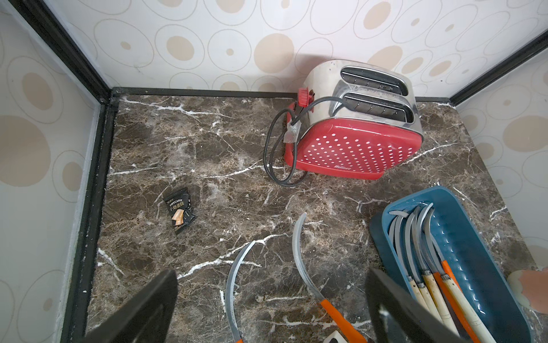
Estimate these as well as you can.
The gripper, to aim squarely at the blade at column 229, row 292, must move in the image down.
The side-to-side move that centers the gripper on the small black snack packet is 20 cm to the left.
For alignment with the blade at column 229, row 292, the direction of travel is left.
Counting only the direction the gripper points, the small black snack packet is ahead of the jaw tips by 27 cm.
